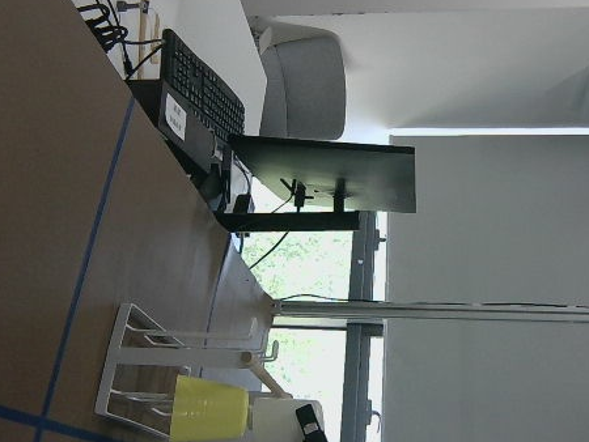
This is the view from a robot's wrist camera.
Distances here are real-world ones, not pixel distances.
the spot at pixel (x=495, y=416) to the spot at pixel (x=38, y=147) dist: 226.7 cm
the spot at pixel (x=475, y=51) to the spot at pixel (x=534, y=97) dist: 44.1 cm
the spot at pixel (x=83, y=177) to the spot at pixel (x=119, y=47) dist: 36.0 cm
